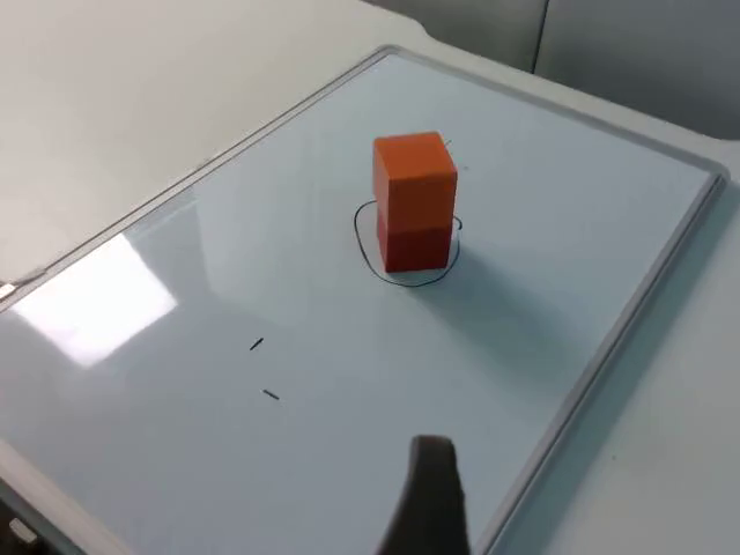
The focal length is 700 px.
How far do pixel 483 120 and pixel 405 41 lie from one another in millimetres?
189

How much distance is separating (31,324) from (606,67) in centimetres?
65.6

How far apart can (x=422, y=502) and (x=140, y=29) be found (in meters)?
0.86

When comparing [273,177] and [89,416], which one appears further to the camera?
[273,177]

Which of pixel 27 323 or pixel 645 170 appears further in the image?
pixel 645 170

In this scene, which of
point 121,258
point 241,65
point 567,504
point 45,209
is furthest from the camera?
point 241,65

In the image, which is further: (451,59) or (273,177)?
(451,59)

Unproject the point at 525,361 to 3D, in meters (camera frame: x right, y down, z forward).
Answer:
(0.112, 0.046, 0.503)

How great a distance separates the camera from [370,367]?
1.620 ft

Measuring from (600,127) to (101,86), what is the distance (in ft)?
1.69

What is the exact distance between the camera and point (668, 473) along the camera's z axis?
0.45m

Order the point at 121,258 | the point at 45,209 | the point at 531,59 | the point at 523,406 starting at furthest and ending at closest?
the point at 531,59 → the point at 45,209 → the point at 121,258 → the point at 523,406

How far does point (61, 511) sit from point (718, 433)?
1.366 ft

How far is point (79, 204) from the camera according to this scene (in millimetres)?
612

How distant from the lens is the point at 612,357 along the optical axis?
50.9 centimetres

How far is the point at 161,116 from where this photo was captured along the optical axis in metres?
0.71

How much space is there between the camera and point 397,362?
498 mm

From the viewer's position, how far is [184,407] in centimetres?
46.7

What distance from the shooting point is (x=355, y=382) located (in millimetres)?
485

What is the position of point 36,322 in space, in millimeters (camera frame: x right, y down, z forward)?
(-241, 18, 515)

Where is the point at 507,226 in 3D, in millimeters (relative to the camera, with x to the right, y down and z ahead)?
(118, -61, 601)

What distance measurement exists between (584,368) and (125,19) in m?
0.68

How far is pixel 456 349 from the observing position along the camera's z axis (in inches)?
19.98
